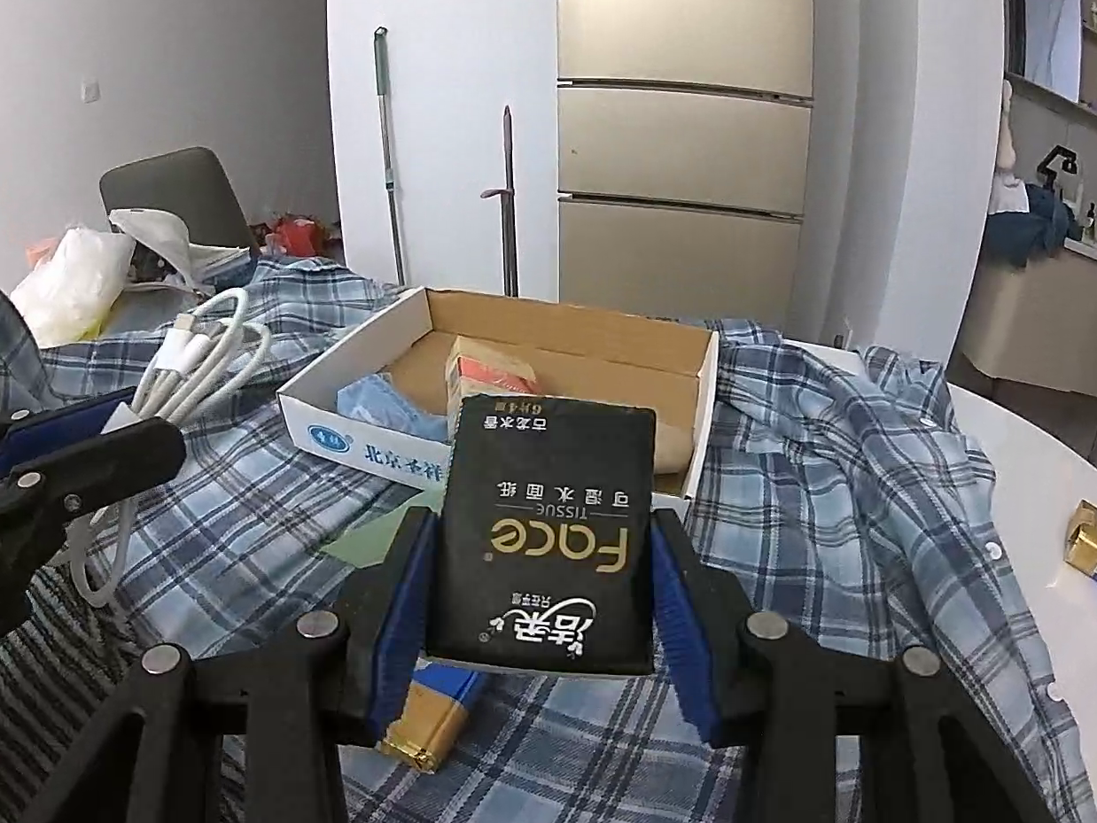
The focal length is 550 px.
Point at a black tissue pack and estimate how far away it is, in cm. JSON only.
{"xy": [539, 570], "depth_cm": 10.6}
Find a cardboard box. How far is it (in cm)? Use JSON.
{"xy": [593, 354], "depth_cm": 41.6}
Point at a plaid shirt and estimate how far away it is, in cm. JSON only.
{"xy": [579, 811], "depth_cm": 14.4}
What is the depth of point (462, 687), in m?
0.173
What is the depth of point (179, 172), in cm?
90.5
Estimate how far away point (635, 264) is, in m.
1.145
